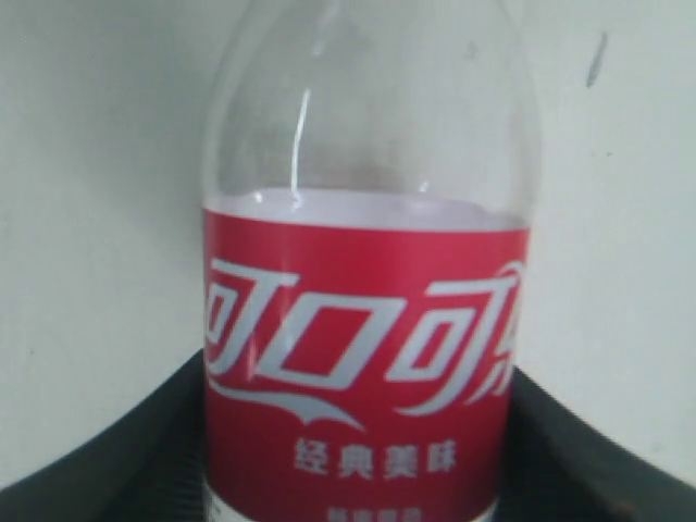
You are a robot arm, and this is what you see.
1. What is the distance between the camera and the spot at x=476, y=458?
Around 84 mm
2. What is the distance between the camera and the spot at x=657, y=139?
Around 149 mm
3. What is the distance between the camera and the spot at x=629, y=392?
Around 163 mm
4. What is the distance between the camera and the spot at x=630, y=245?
Around 154 mm
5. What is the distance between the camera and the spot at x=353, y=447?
Around 75 mm
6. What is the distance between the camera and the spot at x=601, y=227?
Around 153 mm
